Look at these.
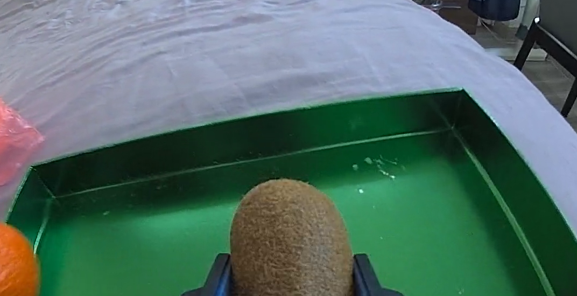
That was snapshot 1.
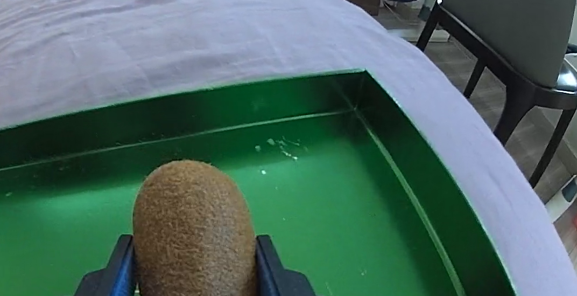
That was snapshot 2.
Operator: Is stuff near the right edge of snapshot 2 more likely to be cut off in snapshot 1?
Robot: yes
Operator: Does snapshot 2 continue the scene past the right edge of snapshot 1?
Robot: yes
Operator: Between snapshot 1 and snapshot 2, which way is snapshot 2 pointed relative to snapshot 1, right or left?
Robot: right
